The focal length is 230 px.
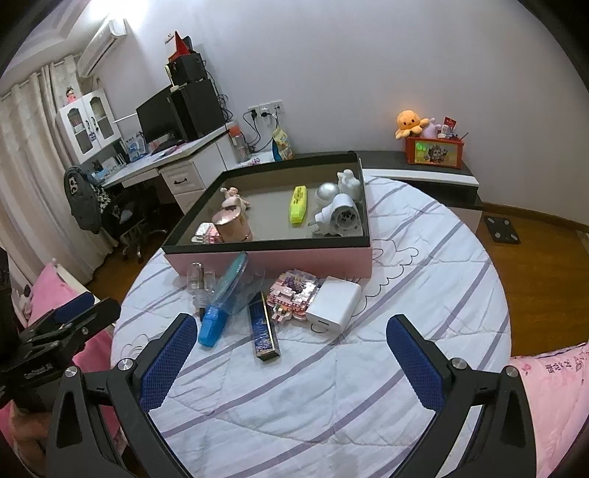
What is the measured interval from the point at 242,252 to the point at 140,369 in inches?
7.69

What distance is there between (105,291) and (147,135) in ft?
4.704

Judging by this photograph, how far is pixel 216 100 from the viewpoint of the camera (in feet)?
3.929

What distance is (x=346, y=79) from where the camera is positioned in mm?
993

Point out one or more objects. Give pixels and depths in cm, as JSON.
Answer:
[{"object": "pink brick toy", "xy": [293, 294], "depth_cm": 22.9}, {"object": "white charger block", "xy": [333, 303], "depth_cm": 21.2}, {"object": "pink tray", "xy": [295, 259], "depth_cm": 24.8}, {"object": "round table", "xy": [423, 287], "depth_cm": 21.4}]

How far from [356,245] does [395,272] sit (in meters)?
0.064

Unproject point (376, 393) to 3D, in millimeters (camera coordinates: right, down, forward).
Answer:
(72, 119, 154)

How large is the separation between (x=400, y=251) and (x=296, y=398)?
0.667 feet

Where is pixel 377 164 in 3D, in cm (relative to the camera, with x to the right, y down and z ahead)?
(47.2, -47.5, 109.4)

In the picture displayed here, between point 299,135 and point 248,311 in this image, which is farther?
point 299,135

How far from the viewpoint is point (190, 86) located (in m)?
0.986

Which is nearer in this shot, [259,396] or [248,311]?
[259,396]

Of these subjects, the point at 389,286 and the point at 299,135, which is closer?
the point at 389,286

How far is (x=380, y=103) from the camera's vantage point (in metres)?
1.033

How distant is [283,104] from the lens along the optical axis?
121.8cm

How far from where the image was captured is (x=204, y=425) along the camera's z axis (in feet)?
0.517

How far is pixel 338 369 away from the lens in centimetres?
18.0

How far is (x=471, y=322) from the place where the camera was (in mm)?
166
